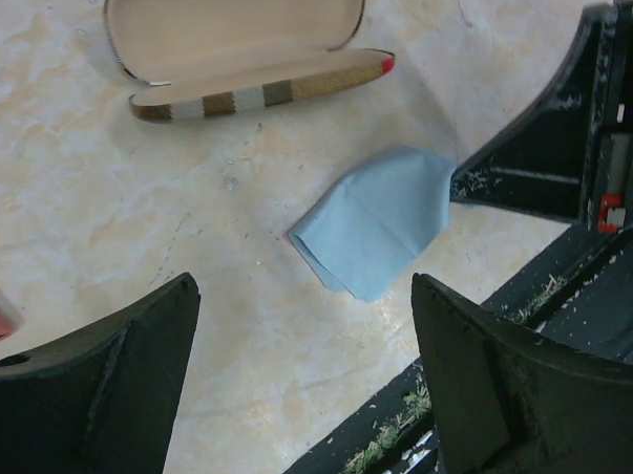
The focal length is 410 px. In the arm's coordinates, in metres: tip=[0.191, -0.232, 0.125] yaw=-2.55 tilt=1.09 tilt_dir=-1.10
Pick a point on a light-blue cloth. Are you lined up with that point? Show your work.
Light-blue cloth: pixel (382, 215)
Going straight down, the gripper lands at: (265, 298)
Error right in the image: about 0.078 m
Error up in the image: about 0.056 m
Image right, in the arm's axes = (cos(yaw), sin(yaw)) = (cos(-2.55), sin(-2.55)) = (-0.830, -0.558)
Image up, in the arm's axes = (-sin(yaw), cos(yaw)) = (0.558, -0.830)
Move = error right * image right + error up * image up = 0.078 * (-0.830, -0.558) + 0.056 * (0.558, -0.830) = (-0.033, -0.090) m
Goal = tip + move = (0.191, -0.232) + (-0.033, -0.090) = (0.158, -0.322) m
Distance to move = sqrt((-0.033)^2 + (-0.090)^2) = 0.096 m
Lined up (within 0.02 m)? 0.096 >= 0.02, so no
